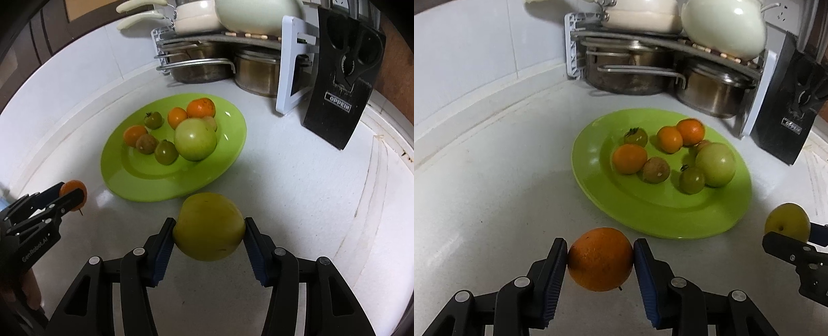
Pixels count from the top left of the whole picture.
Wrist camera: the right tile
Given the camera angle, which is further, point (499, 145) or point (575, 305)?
point (499, 145)

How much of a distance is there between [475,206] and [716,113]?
42.0 centimetres

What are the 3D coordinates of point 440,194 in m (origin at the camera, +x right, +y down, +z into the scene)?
(-0.228, 0.027, 0.189)

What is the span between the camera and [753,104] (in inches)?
10.47

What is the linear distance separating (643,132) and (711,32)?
0.662 ft

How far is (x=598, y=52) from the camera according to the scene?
344mm

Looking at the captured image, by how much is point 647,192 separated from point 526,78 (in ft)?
1.096

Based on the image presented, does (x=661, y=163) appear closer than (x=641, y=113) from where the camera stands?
Yes

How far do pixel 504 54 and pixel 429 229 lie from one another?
32.4 centimetres

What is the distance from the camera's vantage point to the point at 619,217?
16.8 cm

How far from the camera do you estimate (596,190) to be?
19.1cm

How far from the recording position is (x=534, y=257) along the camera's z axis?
153 mm

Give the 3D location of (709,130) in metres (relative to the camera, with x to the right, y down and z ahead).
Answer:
(0.134, -0.059, 0.290)

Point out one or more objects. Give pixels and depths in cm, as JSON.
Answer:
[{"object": "white countertop", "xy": [468, 198], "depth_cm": 19.0}, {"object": "orange", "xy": [600, 259], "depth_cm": 10.0}, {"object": "lime-green plate", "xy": [656, 219], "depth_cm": 17.7}]

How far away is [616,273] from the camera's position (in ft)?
0.328

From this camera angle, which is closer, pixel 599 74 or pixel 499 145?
pixel 499 145

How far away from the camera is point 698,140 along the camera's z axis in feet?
0.843

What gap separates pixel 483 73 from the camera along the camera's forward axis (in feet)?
0.936
